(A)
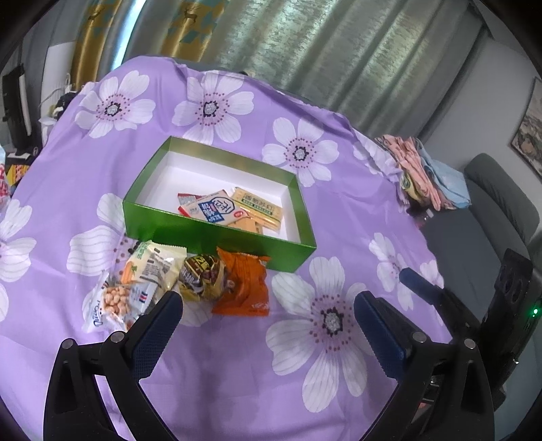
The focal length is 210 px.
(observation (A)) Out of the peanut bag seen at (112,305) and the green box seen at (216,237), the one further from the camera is the green box.
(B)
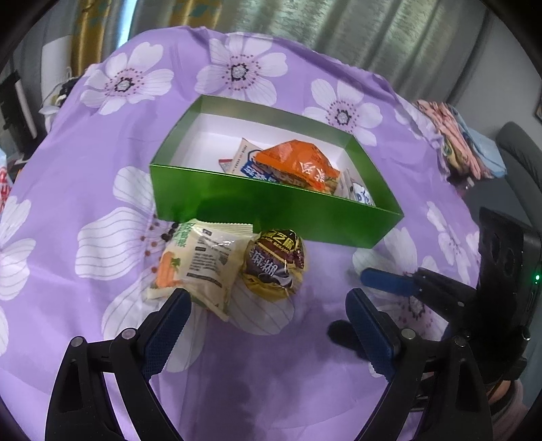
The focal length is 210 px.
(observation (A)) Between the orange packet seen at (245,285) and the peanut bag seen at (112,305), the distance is 148 millimetres.
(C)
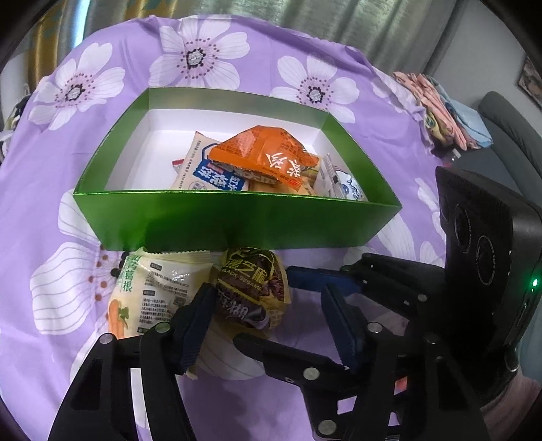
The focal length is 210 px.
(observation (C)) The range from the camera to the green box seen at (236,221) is 141 millimetres.
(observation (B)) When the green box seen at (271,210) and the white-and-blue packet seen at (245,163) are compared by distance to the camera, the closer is the green box.
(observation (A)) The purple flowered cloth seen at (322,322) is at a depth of 291 millimetres.
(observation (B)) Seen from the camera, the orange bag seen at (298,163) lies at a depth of 210 millimetres.
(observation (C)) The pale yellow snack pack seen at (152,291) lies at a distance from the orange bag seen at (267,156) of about 129 millimetres.
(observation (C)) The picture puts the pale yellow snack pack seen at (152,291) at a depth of 110 millimetres.
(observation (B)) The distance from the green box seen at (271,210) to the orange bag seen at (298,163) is 62 millimetres.
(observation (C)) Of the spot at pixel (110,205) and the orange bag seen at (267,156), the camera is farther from the orange bag seen at (267,156).
